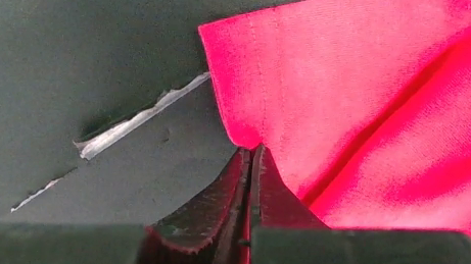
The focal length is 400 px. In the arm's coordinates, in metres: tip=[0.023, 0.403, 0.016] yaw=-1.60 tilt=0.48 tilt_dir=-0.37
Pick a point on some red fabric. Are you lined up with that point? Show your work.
Red fabric: at (408, 105)
Going straight down, the gripper lands at: (253, 155)
Error right in the image: about 0.053 m
Error up in the image: about 0.020 m
Image right, in the arm's axes = (cos(yaw), sin(yaw)) = (cos(-1.60), sin(-1.60)) = (-0.029, -1.000)
Image up, in the arm's axes = (-sin(yaw), cos(yaw)) = (1.000, -0.029)
Move = error right * image right + error up * image up = 0.053 * (-0.029, -1.000) + 0.020 * (1.000, -0.029) = (0.018, -0.054) m
Target = tip + move = (0.023, 0.403) + (0.018, -0.054) = (0.041, 0.349) m
Distance to move = sqrt(0.018^2 + (-0.054)^2) = 0.057 m
Lined up (within 0.02 m)? 0.057 >= 0.02, so no
